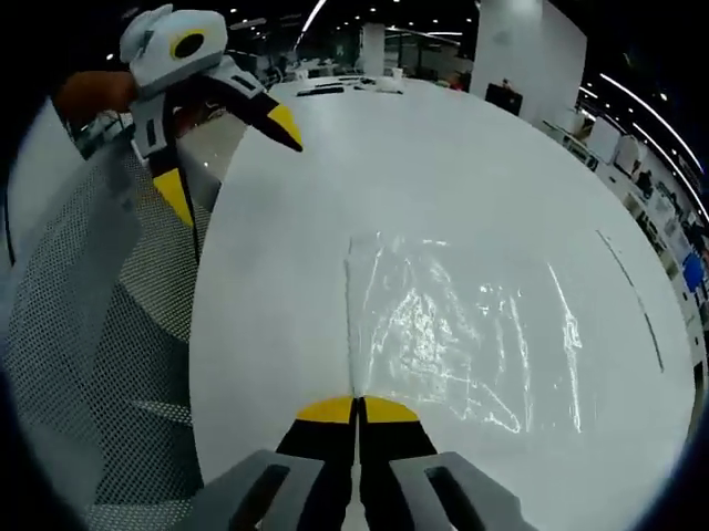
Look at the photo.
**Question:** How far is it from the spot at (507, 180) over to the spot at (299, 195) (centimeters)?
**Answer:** 30.2cm

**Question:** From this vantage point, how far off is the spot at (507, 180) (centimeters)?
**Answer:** 27.7cm

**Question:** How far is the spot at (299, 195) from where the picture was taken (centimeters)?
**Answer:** 23.3cm

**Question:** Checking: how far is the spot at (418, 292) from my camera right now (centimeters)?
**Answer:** 16.6cm

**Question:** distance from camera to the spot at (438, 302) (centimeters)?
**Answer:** 16.1cm

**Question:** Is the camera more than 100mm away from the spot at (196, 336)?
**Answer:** yes

